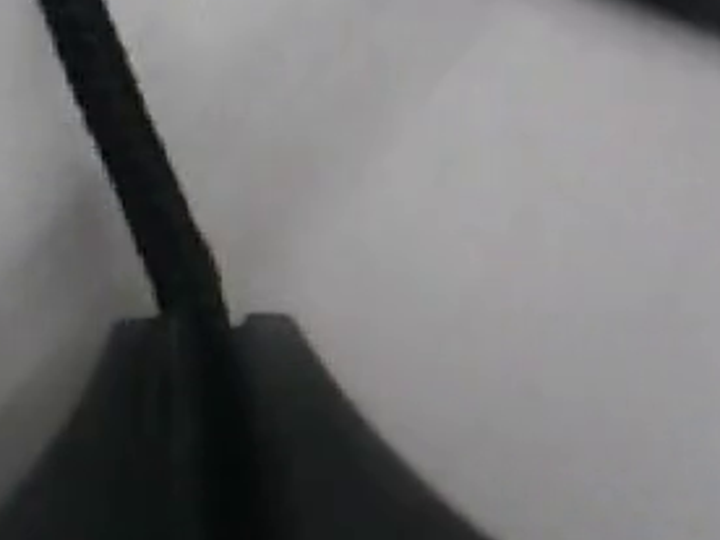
camera depth of pixel (478, 27): 145 mm
proximity winner pixel (238, 447) vs pixel (19, 126): pixel (238, 447)
pixel (35, 309) to pixel (525, 24) dist: 63 mm
pixel (246, 3) z distance from camera: 138 mm
pixel (35, 309) camera depth: 137 mm
pixel (525, 24) depth value: 146 mm
sensor-to-pixel (150, 11) distance: 135 mm
